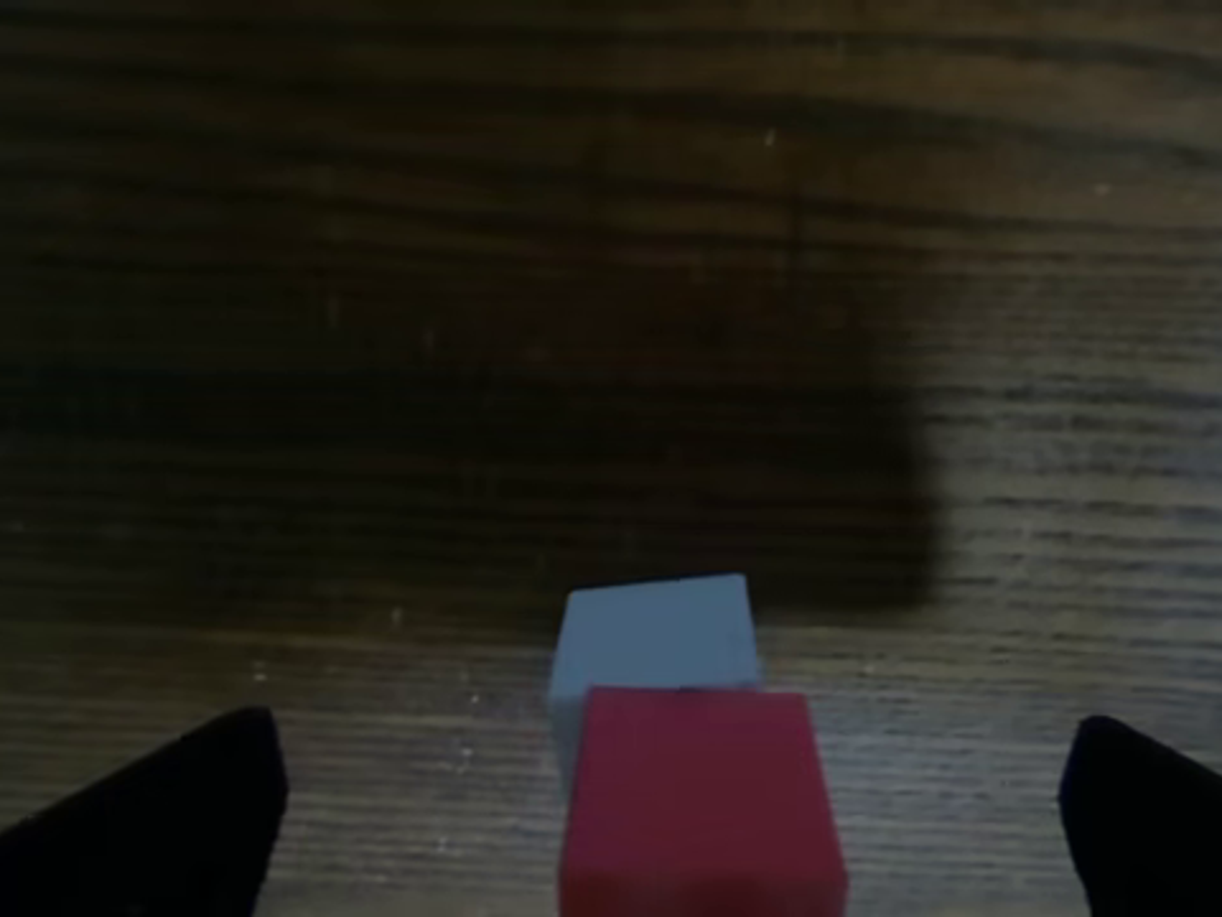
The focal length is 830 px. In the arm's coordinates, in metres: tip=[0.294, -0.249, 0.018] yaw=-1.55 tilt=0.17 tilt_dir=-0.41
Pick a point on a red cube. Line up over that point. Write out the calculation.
Red cube: pixel (703, 801)
Spot straight below the gripper: (662, 640)
Error right in the image: about 0.003 m
Error up in the image: about 0.010 m (as if seen from straight overhead; perspective puts the point's pixel below the landing spot)
Image right, in the arm's axes = (cos(yaw), sin(yaw)) = (cos(-1.55), sin(-1.55)) = (0.021, -1.000)
Image up, in the arm's axes = (-sin(yaw), cos(yaw)) = (1.000, 0.021)
Move = error right * image right + error up * image up = 0.003 * (0.021, -1.000) + 0.010 * (1.000, 0.021) = (0.010, -0.003) m
Goal = tip + move = (0.294, -0.249) + (0.010, -0.003) = (0.304, -0.252) m
Length of the move = sqrt(0.010^2 + (-0.003)^2) = 0.010 m
Lined up before moving (within 0.02 m)? 0.010 < 0.02, so yes
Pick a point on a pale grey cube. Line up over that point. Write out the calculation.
Pale grey cube: pixel (655, 630)
Spot straight below the gripper: (662, 640)
Error right in the image: about -0.001 m
Error up in the image: about 0.009 m
Image right, in the arm's axes = (cos(yaw), sin(yaw)) = (cos(-1.55), sin(-1.55)) = (0.021, -1.000)
Image up, in the arm's axes = (-sin(yaw), cos(yaw)) = (1.000, 0.021)
Move = error right * image right + error up * image up = -0.001 * (0.021, -1.000) + 0.009 * (1.000, 0.021) = (0.009, 0.001) m
Goal = tip + move = (0.294, -0.249) + (0.009, 0.001) = (0.303, -0.248) m
Length of the move = sqrt(0.009^2 + 0.001^2) = 0.009 m
Lined up before moving (within 0.02 m)? 0.009 < 0.02, so yes
